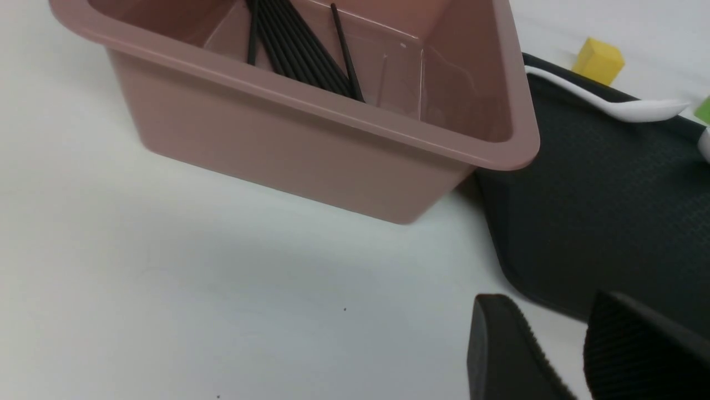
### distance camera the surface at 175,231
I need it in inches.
Approximately 9.4 in

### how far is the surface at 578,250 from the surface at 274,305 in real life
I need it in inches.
Approximately 7.9 in

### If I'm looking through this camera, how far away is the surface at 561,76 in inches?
Approximately 18.8 in

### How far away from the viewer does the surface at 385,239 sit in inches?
Approximately 11.1 in

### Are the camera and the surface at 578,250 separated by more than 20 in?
No

